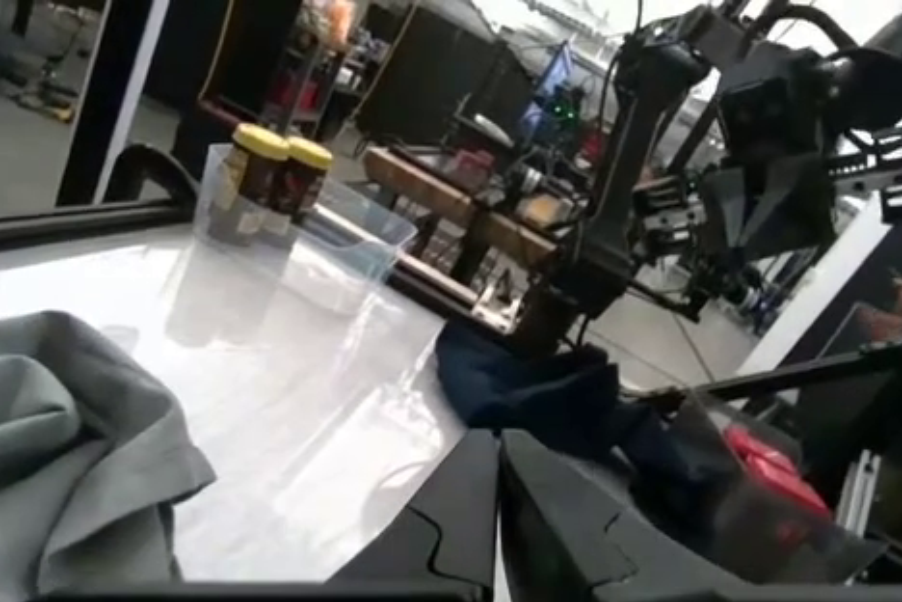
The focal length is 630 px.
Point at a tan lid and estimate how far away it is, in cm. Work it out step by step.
Position in the image: (257, 137)
Edges: (238, 129), (288, 154)
Span in pixels = sqrt((288 - 238)**2 + (154 - 129)**2) = 56 px
True span ~ 4.7 cm
Depth = focal length * true span / span in pixels = 630 * 4.7 / 56 = 52.9 cm
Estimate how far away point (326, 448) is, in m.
0.40
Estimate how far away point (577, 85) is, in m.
2.82
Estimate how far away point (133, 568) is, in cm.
20.0
